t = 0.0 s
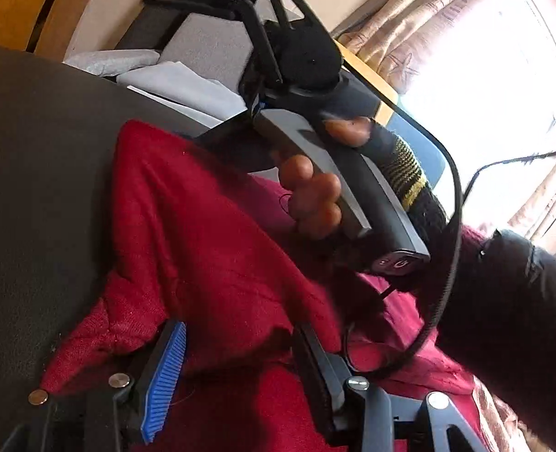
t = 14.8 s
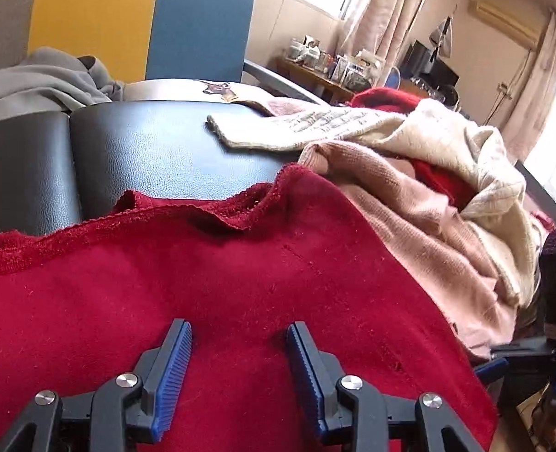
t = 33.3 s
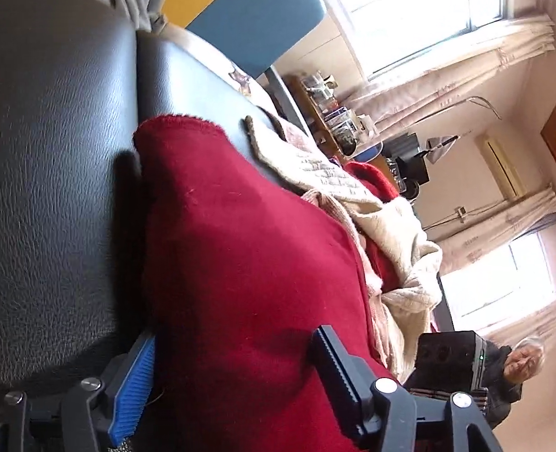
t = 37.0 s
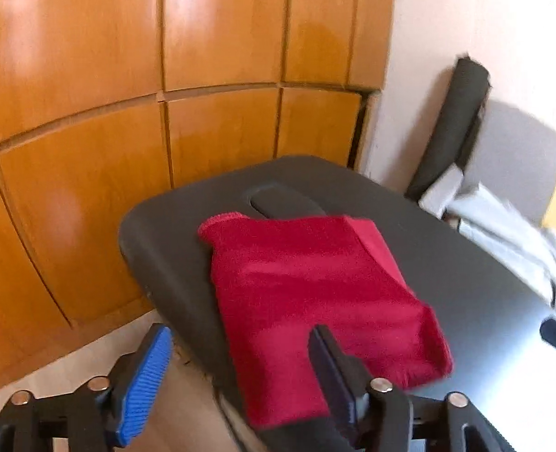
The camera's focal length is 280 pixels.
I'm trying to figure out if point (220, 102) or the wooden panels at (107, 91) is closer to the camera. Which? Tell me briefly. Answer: The wooden panels at (107, 91), by the look of it.
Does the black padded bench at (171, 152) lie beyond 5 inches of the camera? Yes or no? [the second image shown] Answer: yes
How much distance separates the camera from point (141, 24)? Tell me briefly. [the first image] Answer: Maybe 30.0 inches.
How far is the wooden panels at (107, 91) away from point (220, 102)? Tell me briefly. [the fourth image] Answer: Roughly 11.8 inches.
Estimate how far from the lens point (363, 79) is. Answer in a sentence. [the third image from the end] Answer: It's 45.8 inches away.
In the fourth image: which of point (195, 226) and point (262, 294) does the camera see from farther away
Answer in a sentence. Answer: Point (195, 226) is further away.
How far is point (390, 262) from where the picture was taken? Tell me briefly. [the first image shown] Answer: 6.1 inches from the camera.
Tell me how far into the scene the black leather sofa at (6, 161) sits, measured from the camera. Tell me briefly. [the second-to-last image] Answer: Estimated at 3.5 inches.
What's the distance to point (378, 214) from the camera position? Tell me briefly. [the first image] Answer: Estimated at 6.0 inches.
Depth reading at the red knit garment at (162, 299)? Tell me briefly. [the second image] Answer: Approximately 5.1 inches.
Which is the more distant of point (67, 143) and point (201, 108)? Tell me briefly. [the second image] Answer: point (201, 108)
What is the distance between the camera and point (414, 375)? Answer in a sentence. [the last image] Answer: The camera is 8.8 inches from point (414, 375).
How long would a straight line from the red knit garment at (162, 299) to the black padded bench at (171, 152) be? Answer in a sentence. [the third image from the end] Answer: It's about 7.4 inches.
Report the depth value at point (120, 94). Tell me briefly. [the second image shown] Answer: 24.8 inches from the camera.
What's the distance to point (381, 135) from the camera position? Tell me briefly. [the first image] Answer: Around 6.9 inches.
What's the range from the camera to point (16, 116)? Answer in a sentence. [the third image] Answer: I'd say 3.8 inches.
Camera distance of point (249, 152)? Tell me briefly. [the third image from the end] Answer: Somewhere near 12.8 inches.
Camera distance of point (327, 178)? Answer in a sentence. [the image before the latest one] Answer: It's roughly 18.4 inches from the lens.
